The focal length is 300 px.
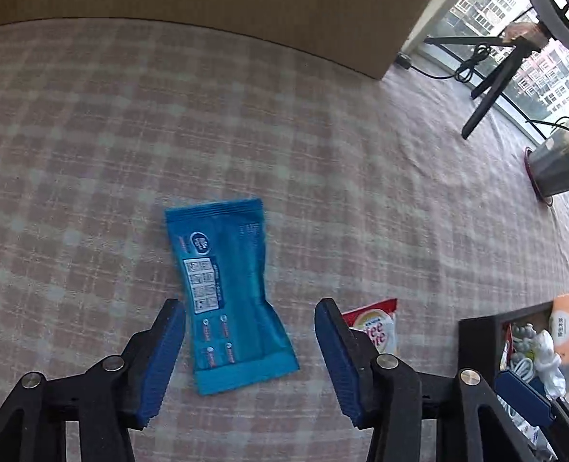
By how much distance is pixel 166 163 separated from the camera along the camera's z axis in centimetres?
18.3

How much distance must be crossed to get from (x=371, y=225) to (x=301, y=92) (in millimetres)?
129

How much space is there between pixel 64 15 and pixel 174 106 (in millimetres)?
192

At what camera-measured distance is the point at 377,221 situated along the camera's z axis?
0.752 feet

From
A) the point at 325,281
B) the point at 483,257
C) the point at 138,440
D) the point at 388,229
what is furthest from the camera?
the point at 483,257

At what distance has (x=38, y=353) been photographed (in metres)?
0.121

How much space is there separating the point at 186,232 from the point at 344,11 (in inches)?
9.66

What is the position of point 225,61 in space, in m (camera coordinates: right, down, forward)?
(-0.049, -0.148, 0.226)

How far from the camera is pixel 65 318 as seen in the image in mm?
134

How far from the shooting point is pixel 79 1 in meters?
0.172

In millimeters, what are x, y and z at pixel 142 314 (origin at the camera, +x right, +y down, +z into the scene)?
(-81, 49, 153)

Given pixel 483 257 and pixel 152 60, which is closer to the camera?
pixel 152 60

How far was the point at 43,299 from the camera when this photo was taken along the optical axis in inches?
5.17

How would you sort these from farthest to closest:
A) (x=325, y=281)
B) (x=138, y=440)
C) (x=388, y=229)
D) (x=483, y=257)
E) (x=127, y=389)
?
(x=483, y=257), (x=388, y=229), (x=325, y=281), (x=138, y=440), (x=127, y=389)

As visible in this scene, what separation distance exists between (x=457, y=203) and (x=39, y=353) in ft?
1.246

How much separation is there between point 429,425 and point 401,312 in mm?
114

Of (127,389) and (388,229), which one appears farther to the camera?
(388,229)

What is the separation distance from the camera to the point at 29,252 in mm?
134

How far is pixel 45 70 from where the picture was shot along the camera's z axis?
16.5cm

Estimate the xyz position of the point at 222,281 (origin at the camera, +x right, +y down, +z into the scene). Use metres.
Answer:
(-0.037, 0.030, 0.174)

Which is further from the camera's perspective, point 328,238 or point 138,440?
point 328,238

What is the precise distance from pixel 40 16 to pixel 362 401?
1.309 feet

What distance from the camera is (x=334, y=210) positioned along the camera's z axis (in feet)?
0.709
